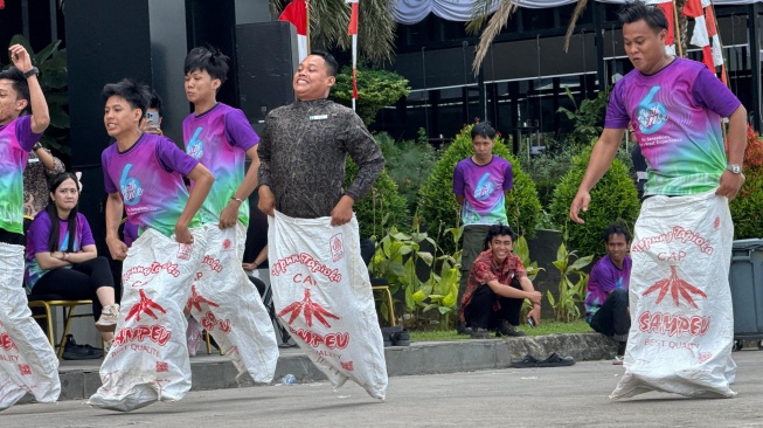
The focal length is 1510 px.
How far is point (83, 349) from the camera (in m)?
11.688
